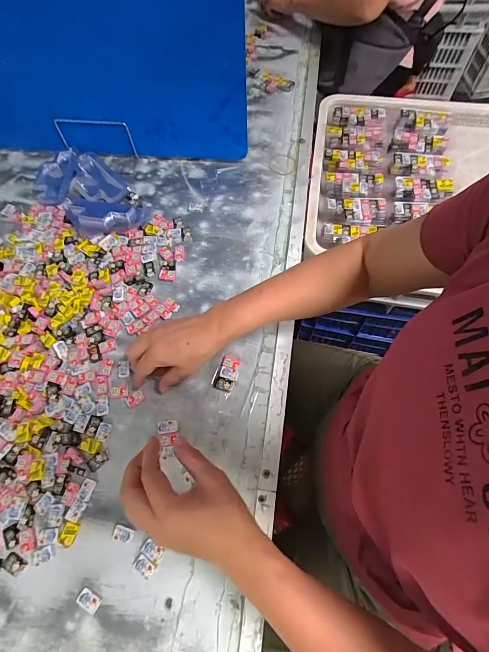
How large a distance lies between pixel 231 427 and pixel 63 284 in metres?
0.362

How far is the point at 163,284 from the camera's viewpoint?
1.877 ft

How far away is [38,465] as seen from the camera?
449 mm

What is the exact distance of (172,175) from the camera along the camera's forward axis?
677 millimetres

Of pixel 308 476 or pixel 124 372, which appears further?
pixel 308 476

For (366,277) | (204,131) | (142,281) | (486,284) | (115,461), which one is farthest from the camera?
(204,131)

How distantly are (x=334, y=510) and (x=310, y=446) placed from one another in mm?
201

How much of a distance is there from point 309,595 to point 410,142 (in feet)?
2.756

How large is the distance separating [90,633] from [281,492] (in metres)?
0.327

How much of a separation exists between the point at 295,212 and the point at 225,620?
2.018 ft

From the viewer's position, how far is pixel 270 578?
0.289 meters

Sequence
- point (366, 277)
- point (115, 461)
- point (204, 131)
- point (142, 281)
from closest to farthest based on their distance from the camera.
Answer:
1. point (366, 277)
2. point (115, 461)
3. point (142, 281)
4. point (204, 131)

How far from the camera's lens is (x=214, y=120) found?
24.77 inches

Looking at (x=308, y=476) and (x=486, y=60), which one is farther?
(x=486, y=60)

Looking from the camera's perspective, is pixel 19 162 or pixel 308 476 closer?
pixel 308 476

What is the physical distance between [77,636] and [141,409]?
0.262 m

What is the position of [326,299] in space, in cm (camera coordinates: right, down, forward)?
(10.6, -3.4, 42.8)

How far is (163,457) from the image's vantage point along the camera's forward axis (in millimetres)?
455

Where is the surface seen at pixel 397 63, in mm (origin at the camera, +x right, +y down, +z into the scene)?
(408, -700, 889)

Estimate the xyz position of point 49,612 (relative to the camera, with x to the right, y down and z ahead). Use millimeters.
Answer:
(-233, 342, 397)

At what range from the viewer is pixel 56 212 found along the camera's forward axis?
0.639 meters

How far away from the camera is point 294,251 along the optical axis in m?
0.585

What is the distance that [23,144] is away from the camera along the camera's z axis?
69.6cm
